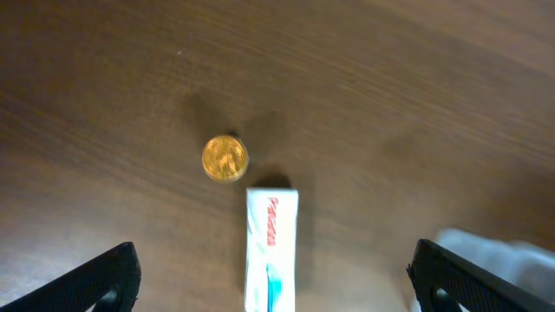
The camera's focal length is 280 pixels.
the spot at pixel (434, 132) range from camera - 31.9 cm
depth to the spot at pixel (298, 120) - 30.6 cm
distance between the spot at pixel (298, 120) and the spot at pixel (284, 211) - 10.0 cm
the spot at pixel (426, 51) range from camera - 31.8 cm
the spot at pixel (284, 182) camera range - 30.5 cm
